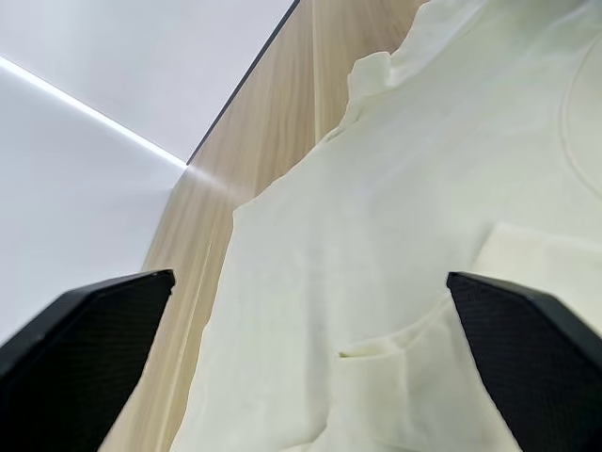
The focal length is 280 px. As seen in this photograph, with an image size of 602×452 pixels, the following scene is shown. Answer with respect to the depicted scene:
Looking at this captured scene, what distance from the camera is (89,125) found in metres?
0.756

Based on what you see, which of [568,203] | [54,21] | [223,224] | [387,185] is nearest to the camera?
[568,203]

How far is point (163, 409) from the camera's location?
344mm

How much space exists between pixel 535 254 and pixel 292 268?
0.569ft

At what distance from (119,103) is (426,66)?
833 mm

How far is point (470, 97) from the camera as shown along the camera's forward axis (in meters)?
0.185

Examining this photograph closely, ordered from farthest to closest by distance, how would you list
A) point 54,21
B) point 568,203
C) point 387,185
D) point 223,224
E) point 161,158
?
point 161,158 > point 54,21 > point 223,224 > point 387,185 > point 568,203

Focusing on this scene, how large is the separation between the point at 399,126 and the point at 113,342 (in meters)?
0.227

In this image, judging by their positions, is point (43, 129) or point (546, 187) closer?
point (546, 187)

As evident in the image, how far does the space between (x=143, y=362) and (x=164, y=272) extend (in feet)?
0.088

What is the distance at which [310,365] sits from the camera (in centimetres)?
19.4

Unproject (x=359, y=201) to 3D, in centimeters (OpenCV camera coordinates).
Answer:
(4.2, -3.4, 22.1)

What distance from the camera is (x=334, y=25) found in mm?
405

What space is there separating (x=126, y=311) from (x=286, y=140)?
34.9 cm

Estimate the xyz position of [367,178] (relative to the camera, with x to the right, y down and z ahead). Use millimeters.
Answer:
(49, -54, 227)

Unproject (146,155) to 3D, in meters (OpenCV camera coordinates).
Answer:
(-0.466, -0.263, 0.834)

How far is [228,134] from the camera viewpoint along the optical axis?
640 mm

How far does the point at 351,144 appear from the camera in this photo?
0.849 feet

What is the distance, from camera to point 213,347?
31.1 centimetres

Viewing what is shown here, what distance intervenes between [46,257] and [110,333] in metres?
0.751

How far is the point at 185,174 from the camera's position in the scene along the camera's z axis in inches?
32.32

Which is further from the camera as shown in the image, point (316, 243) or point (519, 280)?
point (316, 243)

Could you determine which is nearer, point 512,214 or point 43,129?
point 512,214
